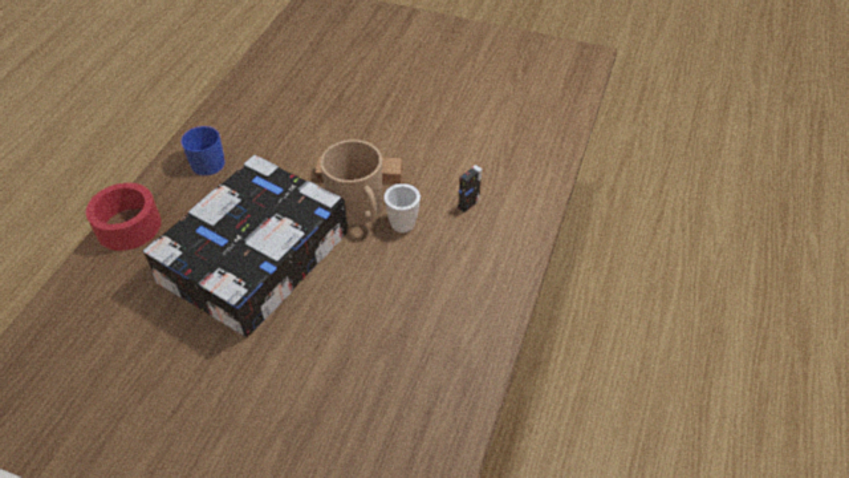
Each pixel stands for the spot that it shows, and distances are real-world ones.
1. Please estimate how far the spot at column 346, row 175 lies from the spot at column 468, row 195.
20.1 cm
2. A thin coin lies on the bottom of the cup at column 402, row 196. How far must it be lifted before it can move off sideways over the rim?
5.8 cm
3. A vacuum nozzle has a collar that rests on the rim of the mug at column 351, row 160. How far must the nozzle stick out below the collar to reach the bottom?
9.7 cm
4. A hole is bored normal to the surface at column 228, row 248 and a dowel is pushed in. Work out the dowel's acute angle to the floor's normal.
0°
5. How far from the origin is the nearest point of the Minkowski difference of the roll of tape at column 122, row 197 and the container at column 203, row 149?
9.2 cm
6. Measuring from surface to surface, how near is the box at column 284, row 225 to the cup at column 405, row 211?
6.0 cm
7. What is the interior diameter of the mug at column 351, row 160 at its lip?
8.6 cm
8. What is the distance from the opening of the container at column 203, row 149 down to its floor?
5.1 cm
